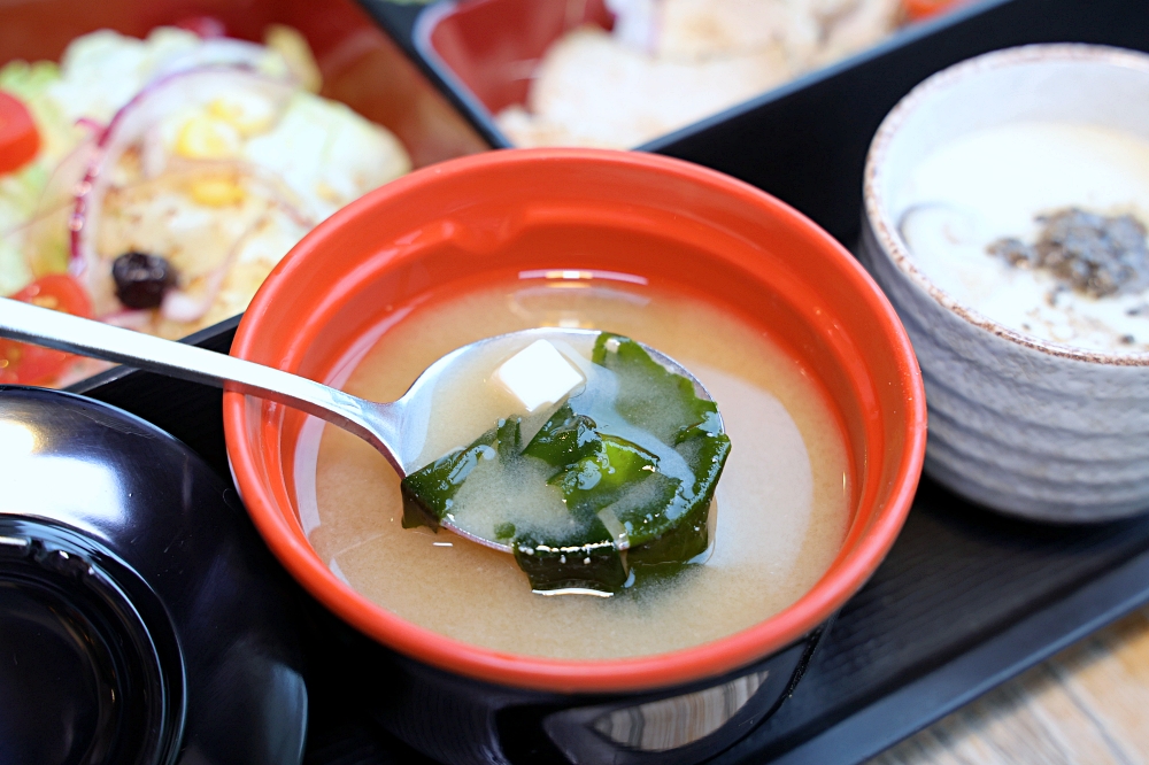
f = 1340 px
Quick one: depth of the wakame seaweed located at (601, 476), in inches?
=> around 8.3 inches
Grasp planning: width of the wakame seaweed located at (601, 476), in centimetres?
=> around 5.3 centimetres
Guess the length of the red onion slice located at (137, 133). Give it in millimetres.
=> around 68 millimetres
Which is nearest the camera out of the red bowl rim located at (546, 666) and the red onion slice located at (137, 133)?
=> the red bowl rim
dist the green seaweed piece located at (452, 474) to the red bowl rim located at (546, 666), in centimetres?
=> around 4.4 centimetres
